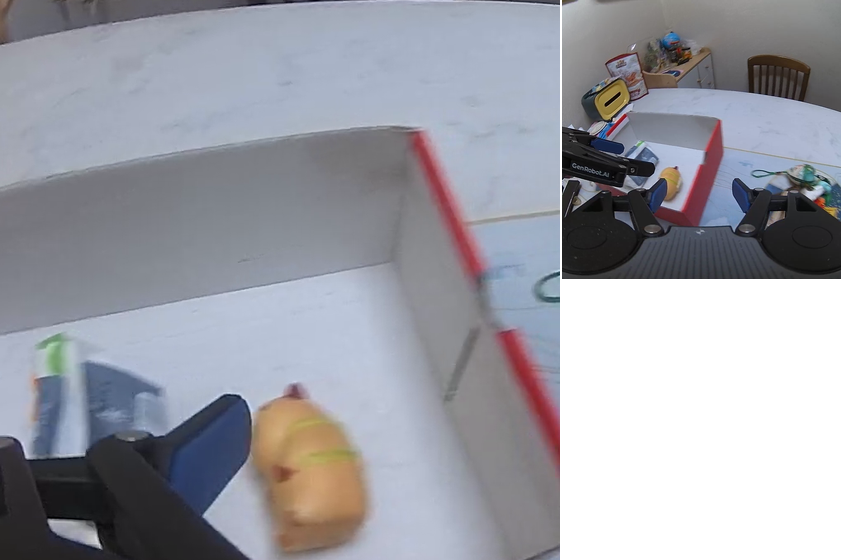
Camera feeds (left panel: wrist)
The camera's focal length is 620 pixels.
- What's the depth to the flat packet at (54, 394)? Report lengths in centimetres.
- ~25.8 cm
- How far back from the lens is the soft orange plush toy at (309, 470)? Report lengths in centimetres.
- ~25.0 cm
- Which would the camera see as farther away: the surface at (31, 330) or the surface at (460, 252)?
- The surface at (31, 330)
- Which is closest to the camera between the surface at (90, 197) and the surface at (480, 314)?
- The surface at (480, 314)
